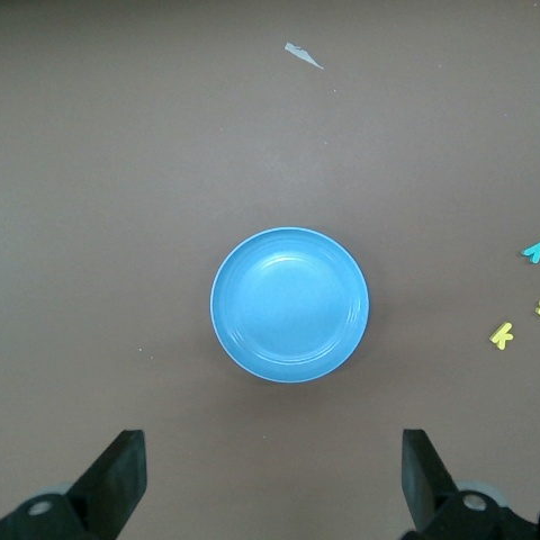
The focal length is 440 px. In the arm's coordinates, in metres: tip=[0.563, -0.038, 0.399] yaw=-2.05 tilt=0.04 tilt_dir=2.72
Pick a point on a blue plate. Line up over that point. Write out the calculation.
Blue plate: pixel (290, 297)
Where the gripper would land: (294, 283)
Error right in the image ≈ -0.005 m
Error up in the image ≈ -0.017 m
Image right, in the arm's axes = (cos(yaw), sin(yaw)) = (cos(-2.05), sin(-2.05)) = (-0.461, -0.887)
Image up, in the arm's axes = (-sin(yaw), cos(yaw)) = (0.887, -0.461)
Move = error right × image right + error up × image up = -0.005 × (-0.461, -0.887) + (-0.017) × (0.887, -0.461) = (-0.013, 0.012) m
Target = tip + move = (0.563, -0.038) + (-0.013, 0.012) = (0.550, -0.026) m
Length of the move = √((-0.013)² + 0.012²) = 0.018 m
Lined up before moving (within 0.02 m)? 0.018 < 0.02, so yes
